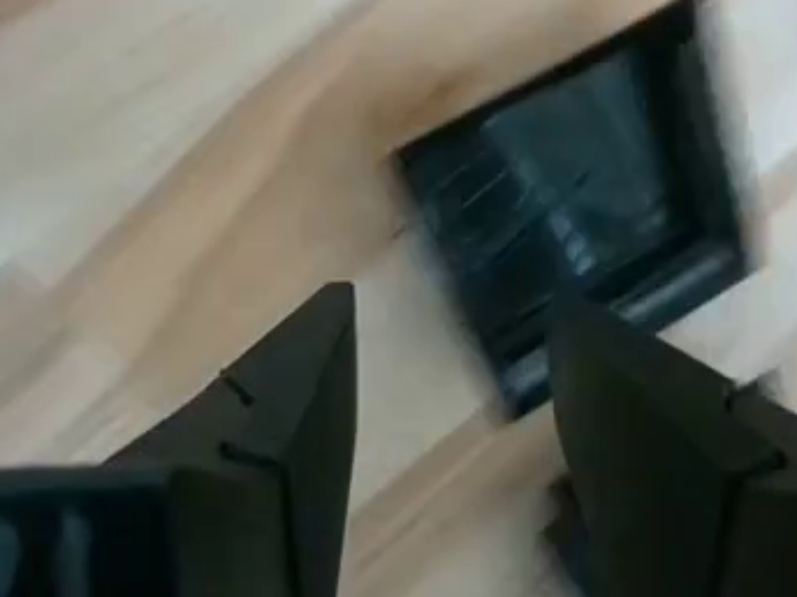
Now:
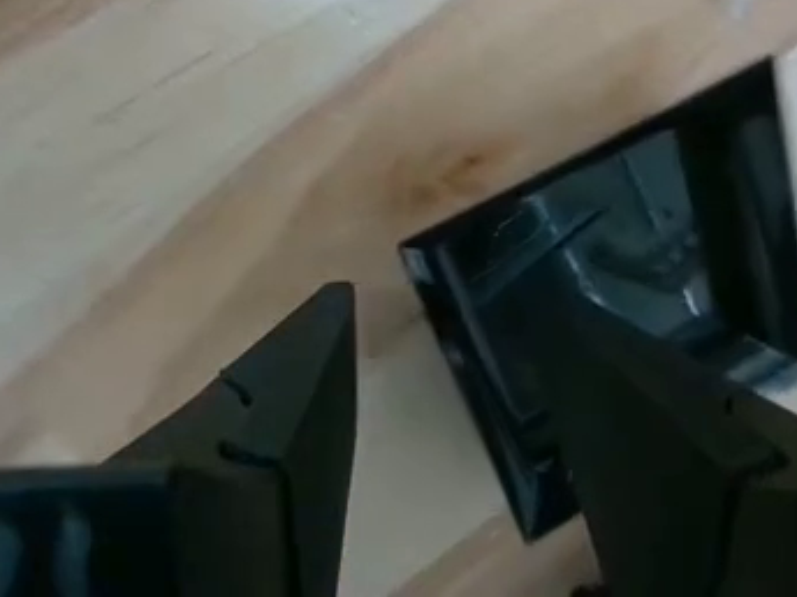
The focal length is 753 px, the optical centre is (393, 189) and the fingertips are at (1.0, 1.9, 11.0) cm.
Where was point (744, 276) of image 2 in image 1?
[695, 184]
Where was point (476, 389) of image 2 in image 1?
[454, 289]
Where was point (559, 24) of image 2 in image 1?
out of view
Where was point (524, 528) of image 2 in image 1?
[503, 416]
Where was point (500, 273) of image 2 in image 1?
[473, 184]
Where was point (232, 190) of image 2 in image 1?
[233, 122]
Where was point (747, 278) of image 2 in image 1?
[697, 186]
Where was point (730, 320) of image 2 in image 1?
[680, 224]
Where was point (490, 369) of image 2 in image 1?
[466, 271]
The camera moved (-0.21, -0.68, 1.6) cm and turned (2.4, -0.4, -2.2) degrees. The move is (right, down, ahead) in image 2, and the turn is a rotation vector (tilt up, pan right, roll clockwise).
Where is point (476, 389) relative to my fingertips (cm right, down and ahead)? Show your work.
Match in image 1: (454, 289)
Lens distortion: small
Without the rotation = (454, 289) rotated by (-2.4, 0.4, 2.2) degrees = (455, 324)
Disparity in y = 324 - 389 = -65 px
Pixels from centre = 324 - 189 = 135 px
Depth = (focal length * move down - pixels from centre * move ahead) / disparity = (753 * (-0.68) - 135 * 1.6) / (-65) = (-512.04 - 216) / (-65) = -728.04 / (-65) = 11.2 cm
Right of the camera = (x - centre x) * depth / focal length = (476 - 393) * 11.2 / 753 = 1.2 cm
Down from the camera = (y - centre y) * depth / focal length = (389 - 189) * 11.2 / 753 = 3.0 cm
Offset = (right, down, depth) - fingertips = (1.2, 3.0, 11.2) - (1.0, 1.9, 11.0) = (0.2, 1.1, 0.2) cm
If I closed now, would that point be between the fingertips? maybe
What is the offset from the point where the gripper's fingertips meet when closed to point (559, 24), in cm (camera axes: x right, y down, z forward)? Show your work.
Match in image 1: out of view, so can't triangulate
Depth ≈ 11.2 cm
Right of the camera = (x - centre x) * depth / focal length = (559 - 393) * 11.2 / 753 = 2.5 cm
Down from the camera = (y - centre y) * depth / focal length = (24 - 189) * 11.2 / 753 = -2.5 cm
Offset = (right, down, depth) - fingertips = (2.5, -2.5, 11.2) - (1.0, 1.9, 11.0) = (1.5, -4.4, 0.2) cm
If I closed now, would that point be between the fingertips? no
